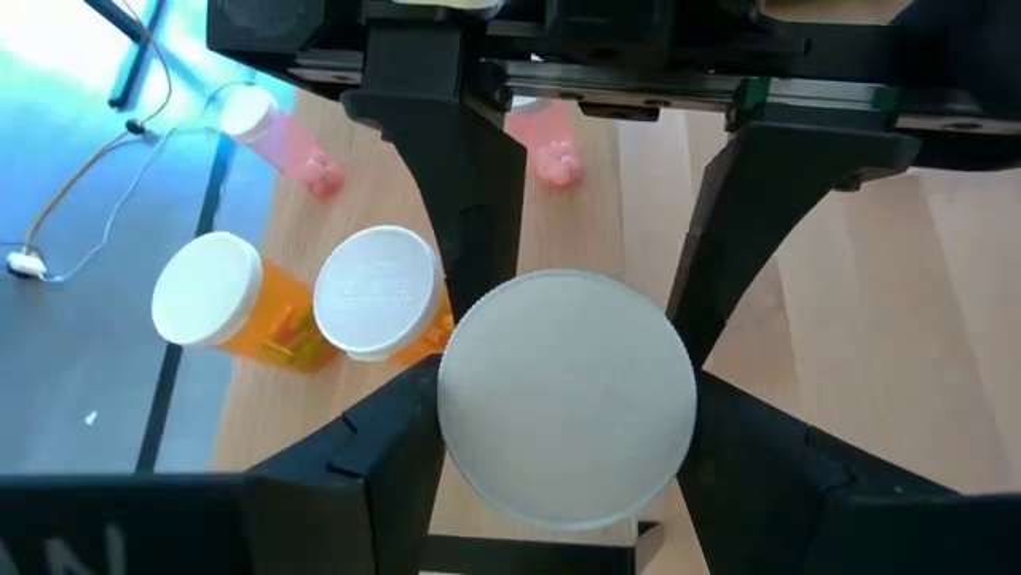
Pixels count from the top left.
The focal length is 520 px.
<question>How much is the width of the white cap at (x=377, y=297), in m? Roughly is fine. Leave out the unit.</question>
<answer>0.05</answer>
